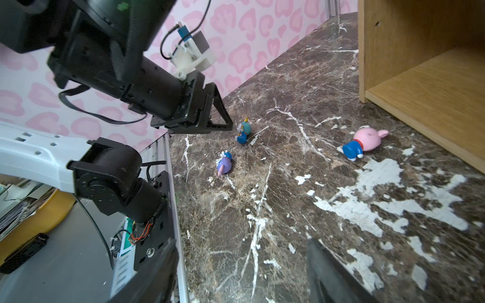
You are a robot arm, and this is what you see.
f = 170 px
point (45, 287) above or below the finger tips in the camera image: below
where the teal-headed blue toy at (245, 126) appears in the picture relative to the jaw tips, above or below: above
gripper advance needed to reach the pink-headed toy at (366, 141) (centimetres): 13
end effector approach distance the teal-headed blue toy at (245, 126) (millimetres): 277
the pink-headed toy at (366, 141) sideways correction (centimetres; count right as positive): +16
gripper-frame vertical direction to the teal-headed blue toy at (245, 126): down
